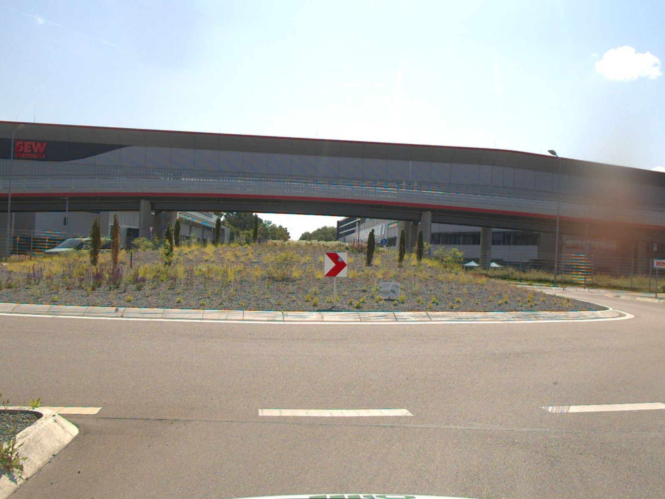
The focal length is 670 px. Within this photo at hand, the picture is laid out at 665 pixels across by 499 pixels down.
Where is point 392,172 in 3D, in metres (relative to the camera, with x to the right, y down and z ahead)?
(6.39, -7.75, 71.02)

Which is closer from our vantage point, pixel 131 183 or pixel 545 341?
pixel 545 341

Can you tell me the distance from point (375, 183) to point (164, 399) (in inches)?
2566

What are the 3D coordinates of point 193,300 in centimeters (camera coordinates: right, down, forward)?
(-314, 108, 1509)

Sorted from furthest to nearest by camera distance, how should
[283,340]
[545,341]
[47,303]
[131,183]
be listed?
1. [131,183]
2. [47,303]
3. [545,341]
4. [283,340]

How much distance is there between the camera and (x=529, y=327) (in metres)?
13.7

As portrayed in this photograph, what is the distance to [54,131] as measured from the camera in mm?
68049

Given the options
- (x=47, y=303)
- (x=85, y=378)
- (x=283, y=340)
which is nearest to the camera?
(x=85, y=378)

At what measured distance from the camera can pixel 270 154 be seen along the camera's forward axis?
2768 inches

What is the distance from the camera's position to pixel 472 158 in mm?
70864

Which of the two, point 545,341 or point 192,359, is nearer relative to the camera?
point 192,359

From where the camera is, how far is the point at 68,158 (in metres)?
69.2

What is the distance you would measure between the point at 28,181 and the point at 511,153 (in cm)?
5040

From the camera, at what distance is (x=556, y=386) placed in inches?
313

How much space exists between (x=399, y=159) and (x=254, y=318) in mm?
59216

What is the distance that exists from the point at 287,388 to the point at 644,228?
58.7 meters

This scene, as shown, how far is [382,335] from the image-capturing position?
37.7 ft

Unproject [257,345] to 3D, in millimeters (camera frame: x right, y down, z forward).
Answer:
(-1123, 1367, 9998)

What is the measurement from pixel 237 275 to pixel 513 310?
752 cm

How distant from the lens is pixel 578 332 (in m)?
13.3

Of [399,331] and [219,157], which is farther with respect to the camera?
[219,157]

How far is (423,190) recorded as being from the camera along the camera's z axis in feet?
234

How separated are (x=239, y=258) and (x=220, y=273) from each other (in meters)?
5.48
